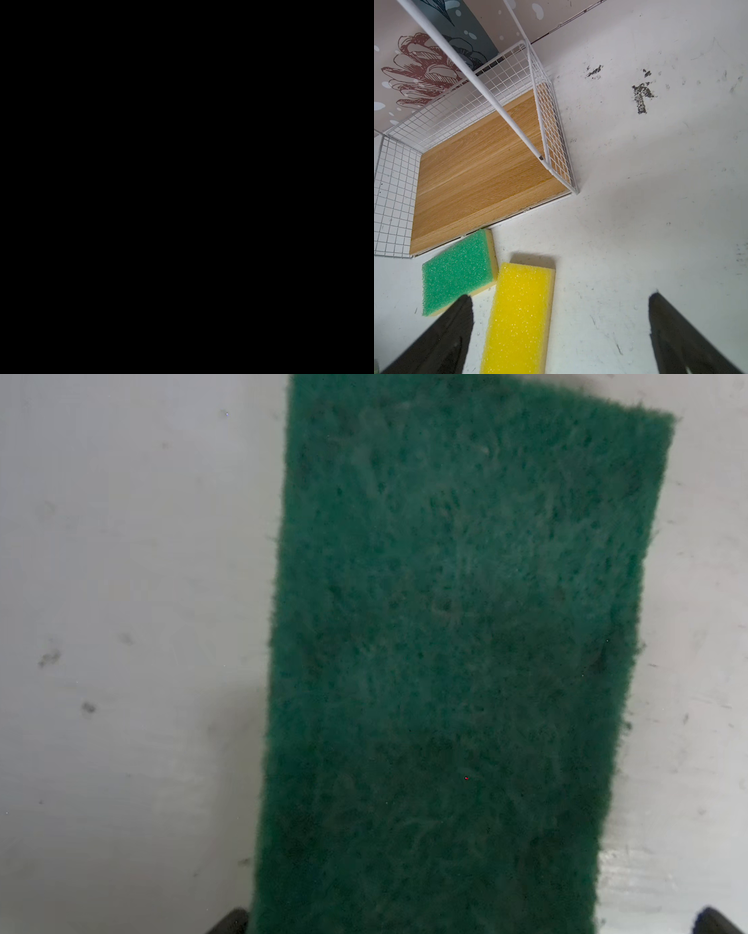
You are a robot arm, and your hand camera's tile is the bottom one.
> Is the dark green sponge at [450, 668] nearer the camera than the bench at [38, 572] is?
Yep
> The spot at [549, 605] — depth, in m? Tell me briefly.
The z-distance from the camera to the spot at [549, 605] is 0.081m.
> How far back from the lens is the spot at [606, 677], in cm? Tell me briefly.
The spot at [606, 677] appears at a camera distance of 8.2cm.
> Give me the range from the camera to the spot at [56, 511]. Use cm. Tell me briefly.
The spot at [56, 511] sits 10.2cm from the camera.
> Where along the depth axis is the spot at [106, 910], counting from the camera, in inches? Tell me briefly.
The estimated depth of the spot at [106, 910] from the camera is 4.3in.
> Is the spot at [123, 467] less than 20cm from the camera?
Yep
